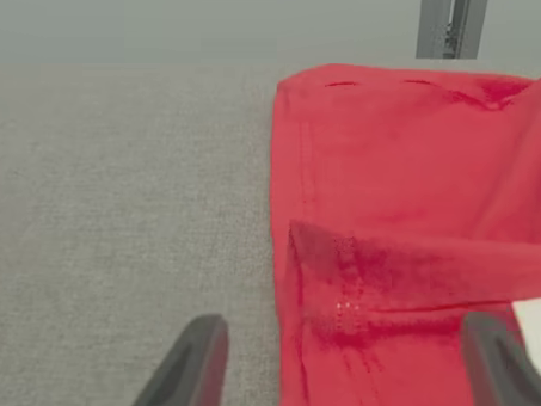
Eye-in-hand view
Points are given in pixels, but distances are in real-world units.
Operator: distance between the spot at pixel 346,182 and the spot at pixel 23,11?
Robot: 56.3 cm
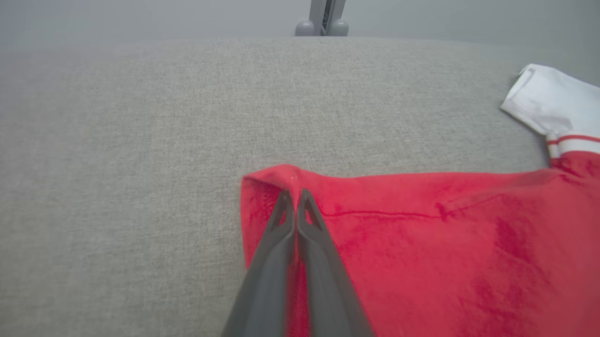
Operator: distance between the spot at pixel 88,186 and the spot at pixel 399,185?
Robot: 17.6 cm
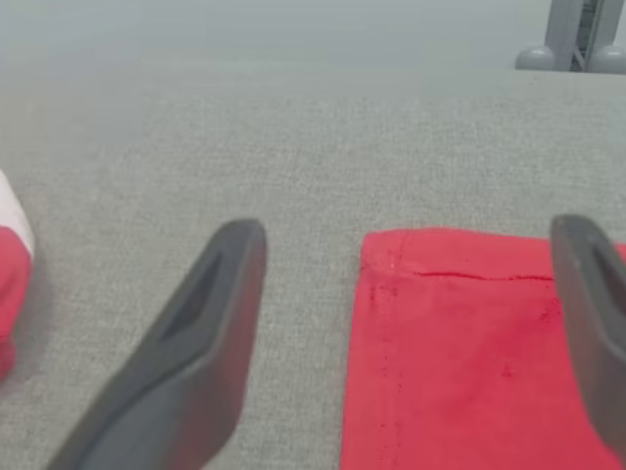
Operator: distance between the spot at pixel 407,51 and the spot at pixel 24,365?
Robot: 54.2 cm
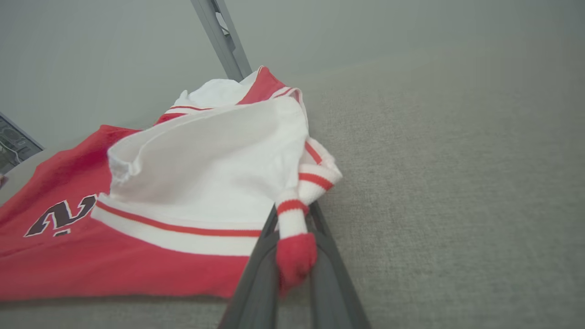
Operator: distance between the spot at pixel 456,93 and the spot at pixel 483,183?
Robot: 10.6 cm
